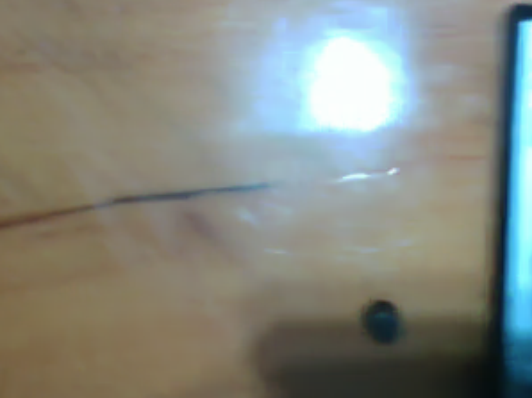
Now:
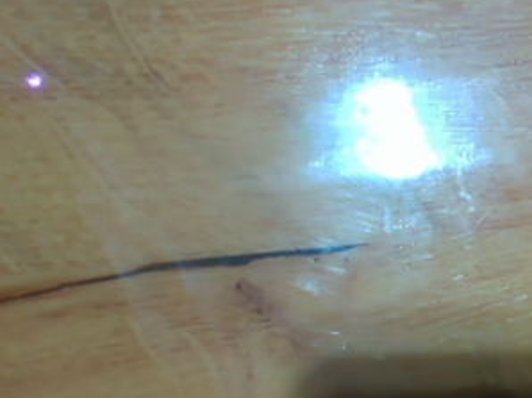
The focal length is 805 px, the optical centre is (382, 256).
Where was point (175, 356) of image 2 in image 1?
[140, 264]
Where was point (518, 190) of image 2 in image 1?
[389, 143]
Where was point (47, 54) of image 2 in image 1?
[33, 38]
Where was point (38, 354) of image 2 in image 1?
[37, 264]
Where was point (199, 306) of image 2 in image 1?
[156, 228]
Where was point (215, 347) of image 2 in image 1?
[169, 258]
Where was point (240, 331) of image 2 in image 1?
[187, 246]
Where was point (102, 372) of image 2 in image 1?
[85, 276]
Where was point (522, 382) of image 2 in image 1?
[392, 281]
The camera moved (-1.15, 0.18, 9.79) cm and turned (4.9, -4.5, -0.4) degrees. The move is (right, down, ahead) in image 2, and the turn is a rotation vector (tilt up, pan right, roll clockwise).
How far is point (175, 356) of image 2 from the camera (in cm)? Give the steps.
Match in image 1: (140, 264)
Lens distortion: small
With the camera's turn undone = (140, 264) rotated by (-4.9, 4.5, 0.4) degrees = (206, 331)
Parallax in x = 206 - 175 = 31 px
Pixels from centre = 206 - 382 = -176 px
Depth = (focal length × move right - pixels from centre × move ahead) / parallax = (805 × (-1.15) - (-176) × 9.79) / 31 = (-925.75 - (-1723.04)) / 31 = 797.29 / 31 = 25.7 cm
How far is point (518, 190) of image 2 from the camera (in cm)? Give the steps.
Match in image 1: (389, 143)
Lens distortion: small
With the camera's turn undone = (389, 143) rotated by (-4.9, 4.5, 0.4) degrees = (453, 213)
Parallax in x = 453 - 518 = -65 px
Pixels from centre = 453 - 382 = 71 px
Depth = (focal length × move right - pixels from centre × move ahead) / parallax = (805 × (-1.15) - 71 × 9.79) / (-65) = (-925.75 - 695.09) / (-65) = -1620.84 / (-65) = 24.9 cm
